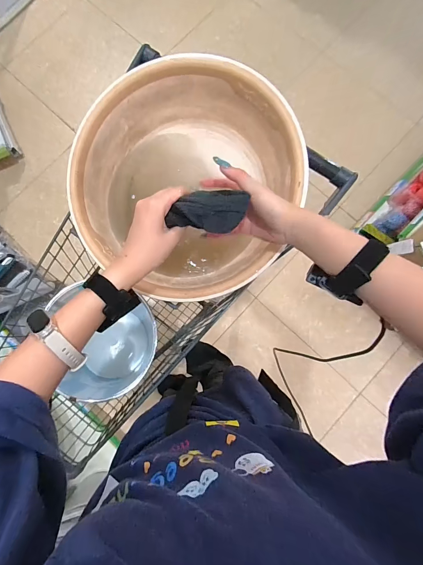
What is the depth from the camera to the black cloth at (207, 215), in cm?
33.8
